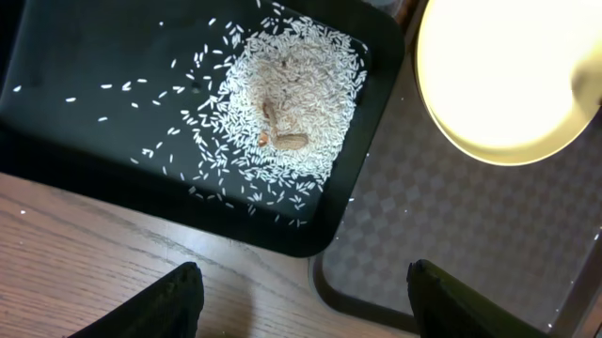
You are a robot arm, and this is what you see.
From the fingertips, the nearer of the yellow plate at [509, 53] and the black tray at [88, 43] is the black tray.
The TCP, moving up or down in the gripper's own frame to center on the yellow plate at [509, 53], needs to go 4.7 cm up.
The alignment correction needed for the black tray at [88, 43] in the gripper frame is 15.5 cm left and 5.8 cm up.
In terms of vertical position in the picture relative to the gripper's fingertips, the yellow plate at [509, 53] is further up.
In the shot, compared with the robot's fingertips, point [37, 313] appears lower.
